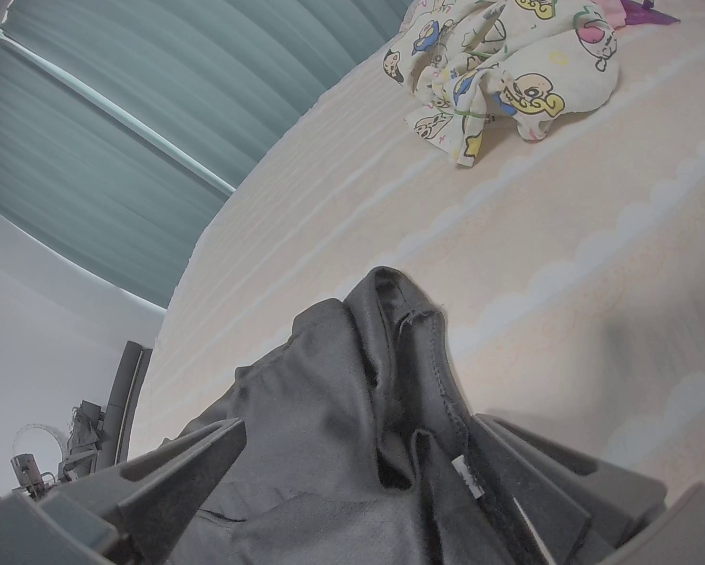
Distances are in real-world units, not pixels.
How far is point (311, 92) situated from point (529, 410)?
1.560 meters

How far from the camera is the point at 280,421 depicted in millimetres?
139

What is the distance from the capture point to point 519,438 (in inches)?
2.46

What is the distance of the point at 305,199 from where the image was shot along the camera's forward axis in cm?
34.9

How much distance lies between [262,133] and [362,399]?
5.175ft

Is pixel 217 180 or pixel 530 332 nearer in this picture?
pixel 530 332

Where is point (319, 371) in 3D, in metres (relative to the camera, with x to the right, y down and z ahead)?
(-0.019, 0.051, 0.137)

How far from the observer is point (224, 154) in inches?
51.81

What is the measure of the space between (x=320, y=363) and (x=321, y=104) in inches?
37.95

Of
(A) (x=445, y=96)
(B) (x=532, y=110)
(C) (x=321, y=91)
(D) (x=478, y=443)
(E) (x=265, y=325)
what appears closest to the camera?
(D) (x=478, y=443)

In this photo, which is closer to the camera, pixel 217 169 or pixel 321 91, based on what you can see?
pixel 321 91

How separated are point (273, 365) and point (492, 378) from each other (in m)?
0.150

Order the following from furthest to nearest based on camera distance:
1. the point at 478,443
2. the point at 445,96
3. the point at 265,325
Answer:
the point at 265,325, the point at 445,96, the point at 478,443

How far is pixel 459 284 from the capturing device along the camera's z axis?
131 mm

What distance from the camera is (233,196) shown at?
110.0cm

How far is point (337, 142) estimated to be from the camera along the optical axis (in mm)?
397

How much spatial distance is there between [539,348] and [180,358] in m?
0.604

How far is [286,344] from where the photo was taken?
0.602 ft

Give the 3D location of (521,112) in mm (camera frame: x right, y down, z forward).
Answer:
(106, -108, 119)

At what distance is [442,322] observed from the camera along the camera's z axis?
0.412 feet

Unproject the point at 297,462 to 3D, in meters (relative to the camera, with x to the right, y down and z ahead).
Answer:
(-0.030, 0.099, 0.114)

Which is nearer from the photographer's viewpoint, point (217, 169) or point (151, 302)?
point (217, 169)

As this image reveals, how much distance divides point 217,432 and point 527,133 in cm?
22.9
